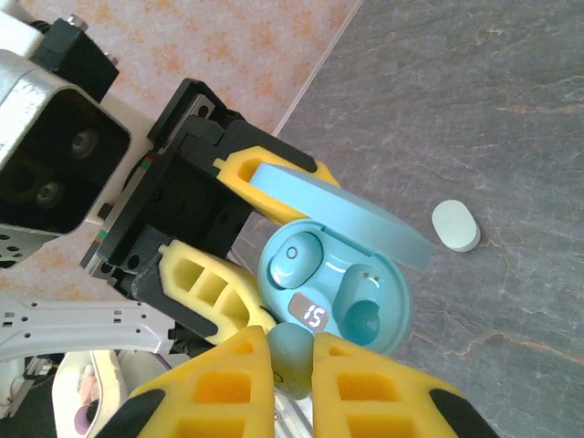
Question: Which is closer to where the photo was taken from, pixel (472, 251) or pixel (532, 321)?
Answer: pixel (532, 321)

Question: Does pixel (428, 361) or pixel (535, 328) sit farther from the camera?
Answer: Pixel (428, 361), by depth.

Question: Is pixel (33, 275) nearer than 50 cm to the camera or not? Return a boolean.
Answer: False

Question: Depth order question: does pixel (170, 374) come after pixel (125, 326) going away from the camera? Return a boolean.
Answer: False

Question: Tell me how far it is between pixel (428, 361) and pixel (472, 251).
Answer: Approximately 13.0 cm.

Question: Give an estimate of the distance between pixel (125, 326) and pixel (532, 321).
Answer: It's about 43.8 cm.

